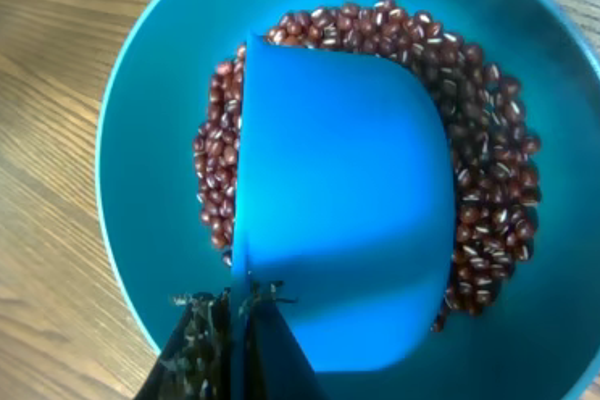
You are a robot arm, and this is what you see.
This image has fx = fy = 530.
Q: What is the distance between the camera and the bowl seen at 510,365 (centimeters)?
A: 15.8 centimetres
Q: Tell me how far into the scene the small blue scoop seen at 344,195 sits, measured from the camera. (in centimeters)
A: 10.0 centimetres
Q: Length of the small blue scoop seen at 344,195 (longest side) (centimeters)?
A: 6.8 centimetres
